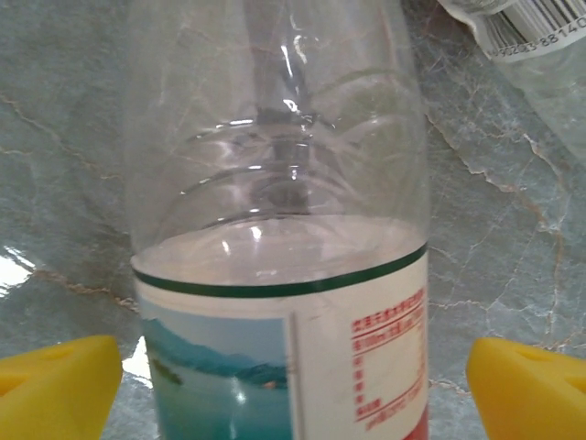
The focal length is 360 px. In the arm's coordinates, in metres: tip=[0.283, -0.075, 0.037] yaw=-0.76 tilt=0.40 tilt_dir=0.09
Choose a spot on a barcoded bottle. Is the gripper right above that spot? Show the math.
Barcoded bottle: pixel (540, 37)
Spot straight below the gripper: (271, 312)
Gap right in the picture ≈ 0.063 m
Gap up in the picture ≈ 0.079 m
Picture right, in the arm's axes = (cos(yaw), sin(yaw)) = (cos(-0.76), sin(-0.76)) = (0.725, -0.689)
Picture up, in the arm's axes = (-sin(yaw), cos(yaw)) = (0.689, 0.725)
Move = gap right · picture right + gap up · picture up = 0.063 · (0.725, -0.689) + 0.079 · (0.689, 0.725) = (0.100, 0.014) m
Goal = tip + move = (0.283, -0.075) + (0.100, 0.014) = (0.383, -0.061) m
Distance to move = √(0.100² + 0.014²) = 0.101 m
Lined up (within 0.02 m)? 0.101 ≥ 0.02, so no
